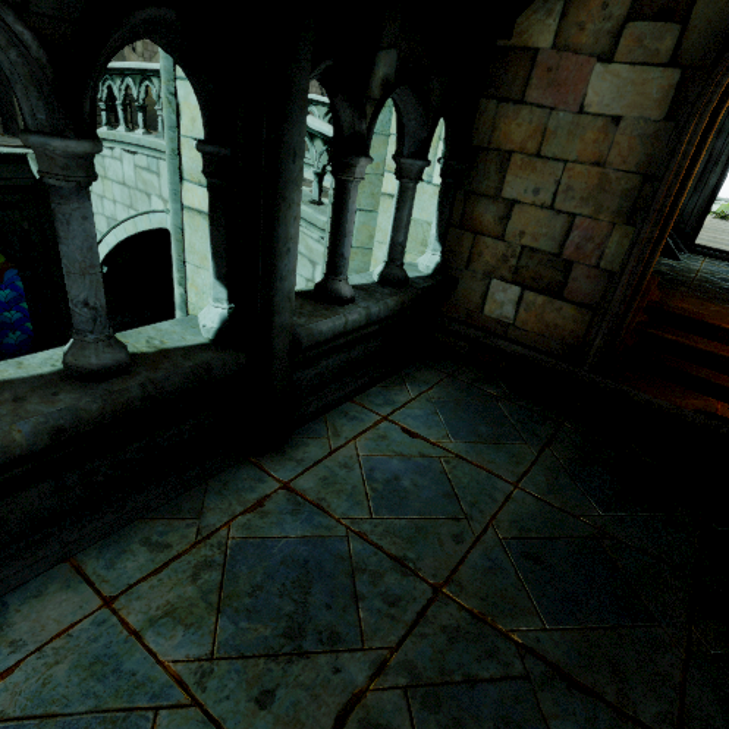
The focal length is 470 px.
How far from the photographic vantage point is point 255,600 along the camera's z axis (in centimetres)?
266

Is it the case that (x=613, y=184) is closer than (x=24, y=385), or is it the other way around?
(x=24, y=385)

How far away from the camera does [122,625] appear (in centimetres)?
243

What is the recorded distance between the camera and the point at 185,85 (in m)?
3.06

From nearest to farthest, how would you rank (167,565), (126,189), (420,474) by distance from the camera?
(167,565)
(420,474)
(126,189)

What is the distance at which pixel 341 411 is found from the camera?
15.0 feet

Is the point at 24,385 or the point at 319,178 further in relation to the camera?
the point at 319,178

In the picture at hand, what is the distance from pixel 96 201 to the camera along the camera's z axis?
1122cm

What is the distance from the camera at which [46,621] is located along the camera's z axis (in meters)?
2.40

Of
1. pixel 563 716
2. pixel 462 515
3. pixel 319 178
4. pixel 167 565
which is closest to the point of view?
pixel 563 716

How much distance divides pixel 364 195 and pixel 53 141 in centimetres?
456

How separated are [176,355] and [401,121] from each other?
9.76 ft

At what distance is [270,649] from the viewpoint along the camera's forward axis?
2421mm

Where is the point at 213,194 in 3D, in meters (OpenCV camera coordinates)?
(-0.96, -1.07, 3.07)

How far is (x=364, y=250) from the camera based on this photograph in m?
6.67

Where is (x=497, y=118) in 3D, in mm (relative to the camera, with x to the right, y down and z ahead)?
(1449, -2650, 5231)

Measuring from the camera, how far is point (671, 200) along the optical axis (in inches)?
175

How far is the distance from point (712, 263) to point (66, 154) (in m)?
11.1

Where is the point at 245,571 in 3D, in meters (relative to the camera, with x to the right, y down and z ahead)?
(-0.73, 1.28, 2.83)

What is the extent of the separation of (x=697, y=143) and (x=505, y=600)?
4.30m

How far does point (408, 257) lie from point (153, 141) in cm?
591

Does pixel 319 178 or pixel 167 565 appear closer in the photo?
pixel 167 565

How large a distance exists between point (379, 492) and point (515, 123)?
4143 mm
